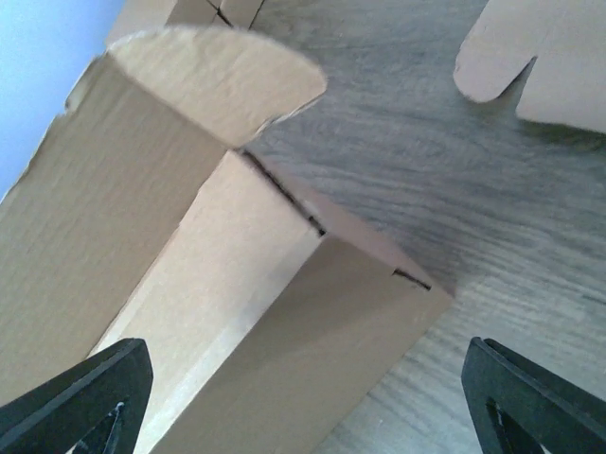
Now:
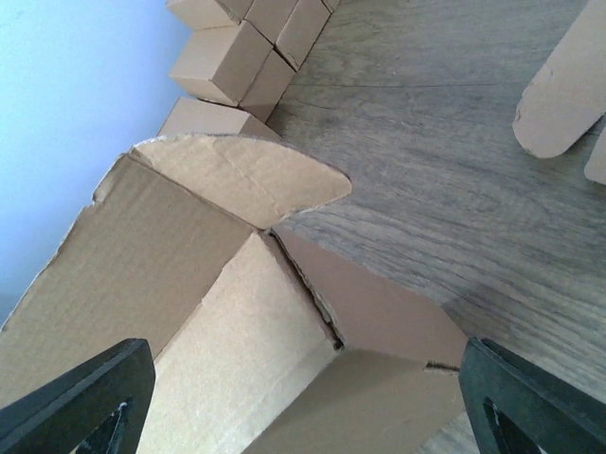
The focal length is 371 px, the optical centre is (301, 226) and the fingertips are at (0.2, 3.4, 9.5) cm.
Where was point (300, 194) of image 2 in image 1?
[277, 98]
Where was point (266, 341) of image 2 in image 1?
[251, 244]
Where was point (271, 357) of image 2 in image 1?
[256, 257]
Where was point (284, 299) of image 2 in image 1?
[265, 204]
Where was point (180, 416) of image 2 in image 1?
[167, 332]
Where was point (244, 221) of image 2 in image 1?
[219, 139]
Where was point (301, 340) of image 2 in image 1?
[285, 237]
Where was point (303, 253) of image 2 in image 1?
[278, 170]
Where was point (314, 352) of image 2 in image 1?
[299, 243]
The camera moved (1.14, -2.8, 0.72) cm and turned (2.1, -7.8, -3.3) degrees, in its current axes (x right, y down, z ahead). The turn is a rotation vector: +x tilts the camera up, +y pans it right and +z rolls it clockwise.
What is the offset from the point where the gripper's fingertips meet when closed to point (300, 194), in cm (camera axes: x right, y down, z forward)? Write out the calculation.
In image 1: (277, 98)
Lens distortion: small
Without the rotation = (277, 98) rotated by (-2.1, 7.8, 3.3) degrees = (335, 113)
Disparity in y = 113 - 194 = -81 px
Pixels from centre = 113 - 226 = -113 px
Depth = (focal length * move down - pixels from centre * move ahead) / disparity = (371 * (-2.8) - (-113) * 0.72) / (-81) = (-1038.8 - (-81.36)) / (-81) = -957.44 / (-81) = 11.8 cm
Right of the camera = (x - centre x) * depth / focal length = (300 - 301) * 11.8 / 371 = 0.0 cm
Down from the camera = (y - centre y) * depth / focal length = (194 - 226) * 11.8 / 371 = -1.0 cm
Offset = (right, down, depth) - fingertips = (0.0, -1.0, 11.8) - (0.2, 3.4, 9.5) = (-0.2, -4.4, 2.3) cm
Between the fingers? no
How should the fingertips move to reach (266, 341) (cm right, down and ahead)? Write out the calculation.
In image 1: (251, 244)
Lens distortion: small
Without the rotation = (251, 244) rotated by (-2.1, 7.8, 3.3) degrees = (300, 256)
Disparity in y = 256 - 341 = -85 px
Pixels from centre = 256 - 226 = 30 px
Depth = (focal length * move down - pixels from centre * move ahead) / disparity = (371 * (-2.8) - 30 * 0.72) / (-85) = (-1038.8 - 21.6) / (-85) = -1060.4 / (-85) = 12.5 cm
Right of the camera = (x - centre x) * depth / focal length = (266 - 301) * 12.5 / 371 = -1.2 cm
Down from the camera = (y - centre y) * depth / focal length = (341 - 226) * 12.5 / 371 = 3.9 cm
Offset = (right, down, depth) - fingertips = (-1.2, 3.9, 12.5) - (0.2, 3.4, 9.5) = (-1.4, 0.5, 3.0) cm
Between the fingers? no
